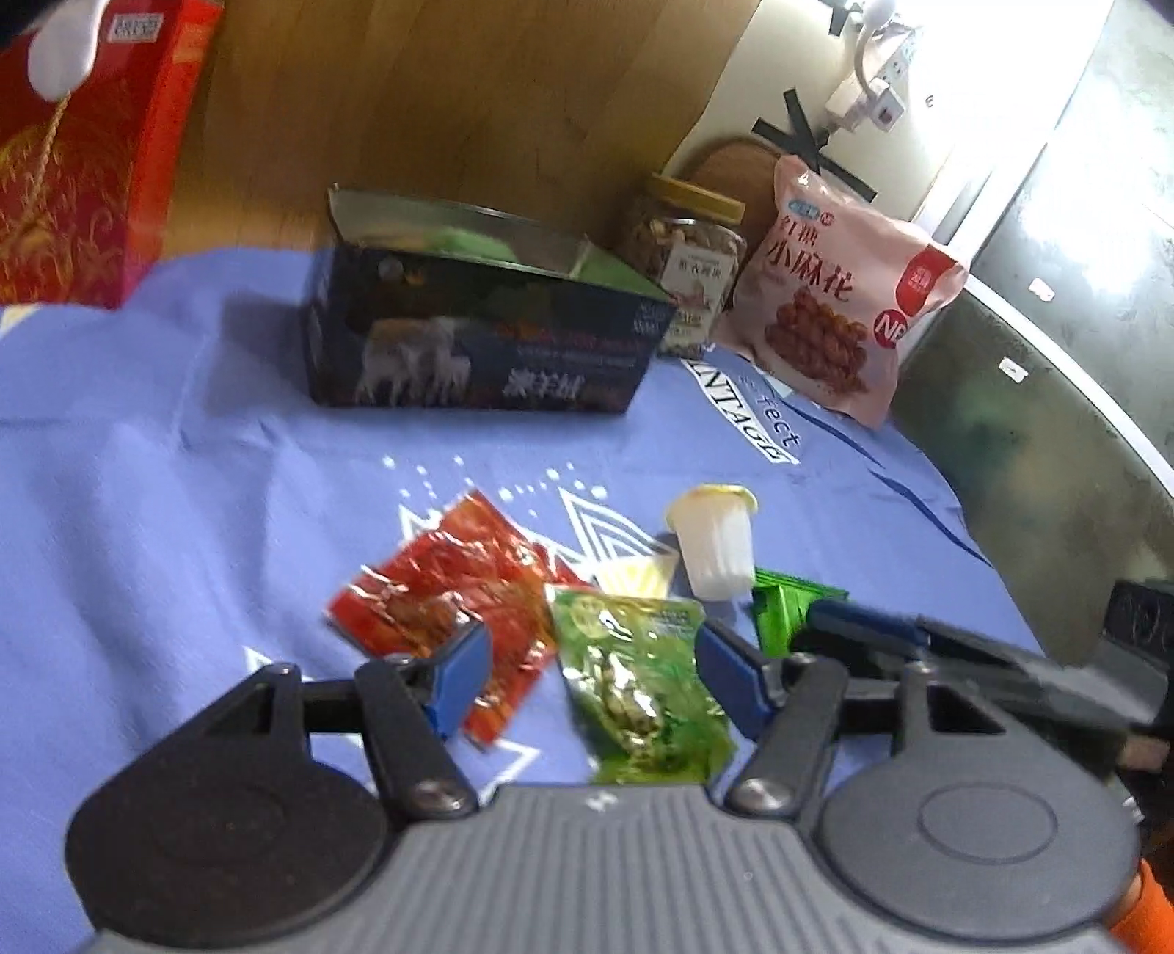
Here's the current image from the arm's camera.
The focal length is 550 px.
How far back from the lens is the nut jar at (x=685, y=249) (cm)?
41.3 centimeters
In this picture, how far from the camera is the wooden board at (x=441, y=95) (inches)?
12.5 inches
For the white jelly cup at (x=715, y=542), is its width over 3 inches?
No
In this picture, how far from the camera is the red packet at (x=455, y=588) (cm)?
18.7 centimeters
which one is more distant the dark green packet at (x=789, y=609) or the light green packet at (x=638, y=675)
The dark green packet
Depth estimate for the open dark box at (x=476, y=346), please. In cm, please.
26.0 centimeters
